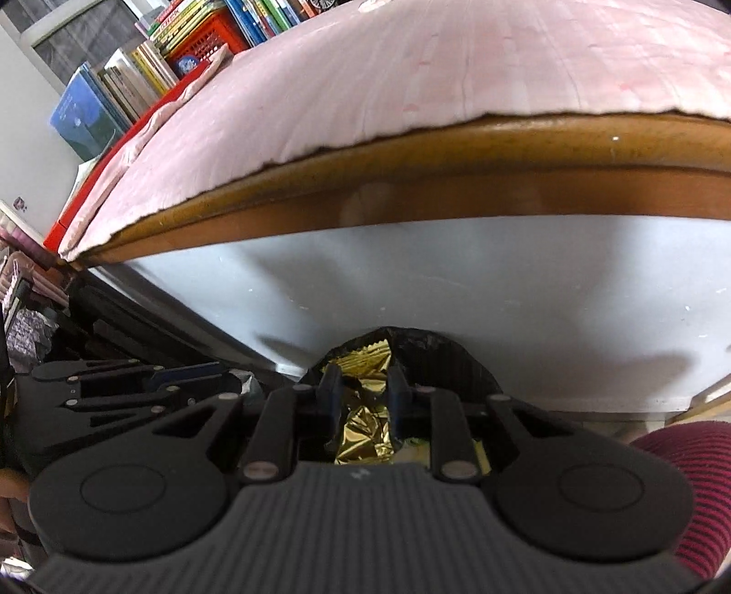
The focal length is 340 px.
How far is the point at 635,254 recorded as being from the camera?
0.176m

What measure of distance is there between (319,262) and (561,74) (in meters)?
0.251

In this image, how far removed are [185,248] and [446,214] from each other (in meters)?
0.266

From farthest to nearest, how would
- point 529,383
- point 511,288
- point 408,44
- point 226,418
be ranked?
point 529,383 > point 511,288 > point 408,44 > point 226,418

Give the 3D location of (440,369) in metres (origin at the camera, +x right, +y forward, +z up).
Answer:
(0.090, 0.380, -0.087)

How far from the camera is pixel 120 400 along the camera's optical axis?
0.140 m

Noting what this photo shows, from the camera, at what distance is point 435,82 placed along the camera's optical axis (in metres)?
0.126

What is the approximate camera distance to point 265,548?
0.123 ft

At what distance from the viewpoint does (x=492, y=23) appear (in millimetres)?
147

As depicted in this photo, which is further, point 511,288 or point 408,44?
point 511,288

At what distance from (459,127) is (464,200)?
0.051 m

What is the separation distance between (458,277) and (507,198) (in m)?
0.123

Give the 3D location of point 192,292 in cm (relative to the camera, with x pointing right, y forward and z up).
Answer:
(-28.2, 51.7, 0.3)

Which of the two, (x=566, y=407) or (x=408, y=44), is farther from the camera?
(x=566, y=407)

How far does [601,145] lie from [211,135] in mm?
272

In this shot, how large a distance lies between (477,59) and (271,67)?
0.894ft

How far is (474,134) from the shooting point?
11.1 cm

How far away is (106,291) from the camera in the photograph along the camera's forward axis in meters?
0.500

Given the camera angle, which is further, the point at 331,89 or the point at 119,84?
the point at 119,84

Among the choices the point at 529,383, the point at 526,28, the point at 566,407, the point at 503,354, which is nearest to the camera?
the point at 526,28

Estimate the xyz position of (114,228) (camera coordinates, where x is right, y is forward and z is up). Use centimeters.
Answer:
(-25.2, 27.6, 6.7)

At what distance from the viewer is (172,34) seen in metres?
0.572

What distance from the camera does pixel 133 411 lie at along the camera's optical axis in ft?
0.444
